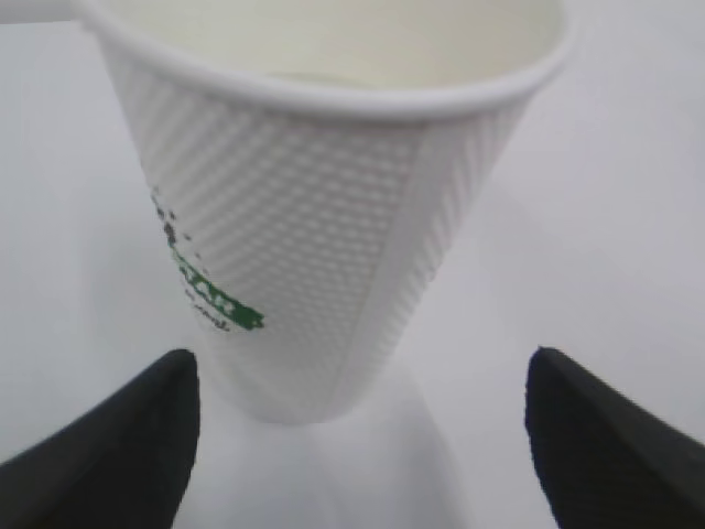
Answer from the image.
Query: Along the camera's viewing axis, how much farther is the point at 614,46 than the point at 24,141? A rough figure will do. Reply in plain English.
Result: About 15 cm.
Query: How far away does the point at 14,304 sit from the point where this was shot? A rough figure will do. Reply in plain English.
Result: About 17 cm.
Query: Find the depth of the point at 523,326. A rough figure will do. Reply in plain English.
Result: Estimated at 19 cm.
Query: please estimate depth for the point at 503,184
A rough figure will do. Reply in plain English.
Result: Looks like 24 cm.
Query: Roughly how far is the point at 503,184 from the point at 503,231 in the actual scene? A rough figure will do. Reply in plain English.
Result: roughly 3 cm
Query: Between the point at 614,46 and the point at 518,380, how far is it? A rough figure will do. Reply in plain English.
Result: Around 29 cm.
